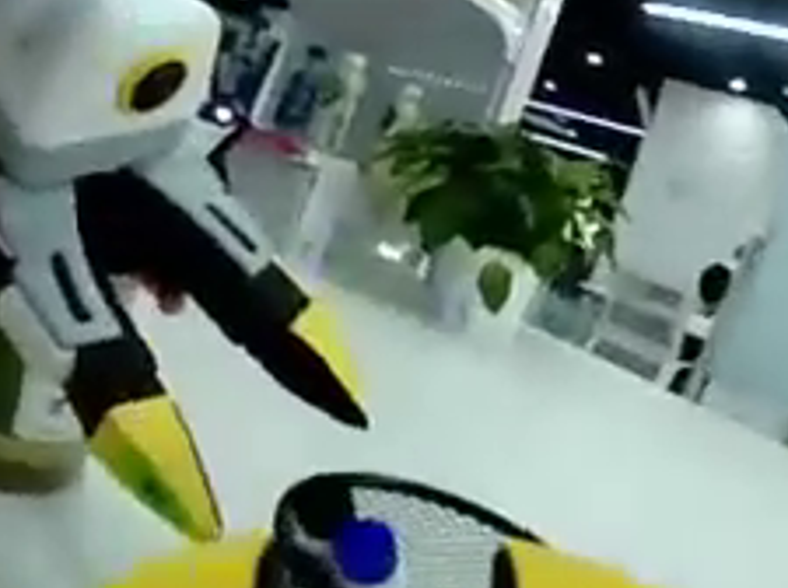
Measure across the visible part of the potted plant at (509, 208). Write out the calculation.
Real size: about 28.7 cm
Edges: (421, 244), (607, 170)
Size in the image = sqrt((607 - 421)^2 + (244 - 170)^2) = 200 px
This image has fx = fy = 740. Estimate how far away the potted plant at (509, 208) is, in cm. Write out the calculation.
Distance = focal length * real size / size in the image = 740 * 28.7 / 200 = 106.2 cm
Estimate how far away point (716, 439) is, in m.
0.895
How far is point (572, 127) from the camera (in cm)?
566.8
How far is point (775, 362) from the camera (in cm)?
125.9
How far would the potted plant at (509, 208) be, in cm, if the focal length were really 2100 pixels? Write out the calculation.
Distance = focal length * real size / size in the image = 2100 * 28.7 / 200 = 301.4 cm
